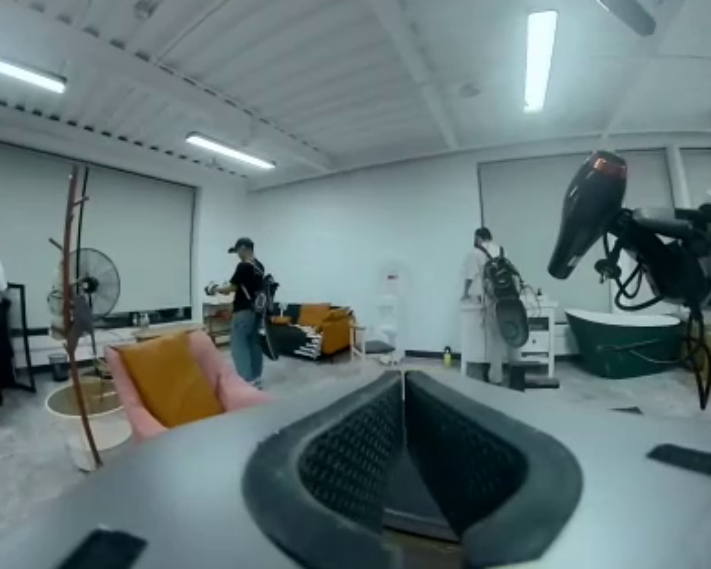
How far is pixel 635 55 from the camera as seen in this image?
104.1cm

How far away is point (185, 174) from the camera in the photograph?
3.897 m

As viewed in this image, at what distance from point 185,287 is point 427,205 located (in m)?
3.944

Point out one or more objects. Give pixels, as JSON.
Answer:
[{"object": "standing fan", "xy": [92, 281]}]

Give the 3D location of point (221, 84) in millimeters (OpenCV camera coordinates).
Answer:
(-1302, -1746, 2047)

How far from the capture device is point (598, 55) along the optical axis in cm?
120.5

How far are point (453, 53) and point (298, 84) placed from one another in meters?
1.402

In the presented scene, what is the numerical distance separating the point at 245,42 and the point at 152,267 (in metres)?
3.460

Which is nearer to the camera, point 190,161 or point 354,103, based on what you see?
point 354,103

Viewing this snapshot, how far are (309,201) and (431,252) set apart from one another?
2181mm

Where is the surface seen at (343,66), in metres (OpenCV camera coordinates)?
(-0.162, -1.788, 1.870)

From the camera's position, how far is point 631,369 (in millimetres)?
1912

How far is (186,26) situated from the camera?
1308 millimetres

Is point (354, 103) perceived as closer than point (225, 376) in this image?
No

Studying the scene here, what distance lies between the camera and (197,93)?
2074 mm

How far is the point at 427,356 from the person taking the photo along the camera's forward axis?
3552mm

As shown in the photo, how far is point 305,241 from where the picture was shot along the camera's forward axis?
14.495 feet

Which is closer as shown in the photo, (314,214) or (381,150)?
(381,150)
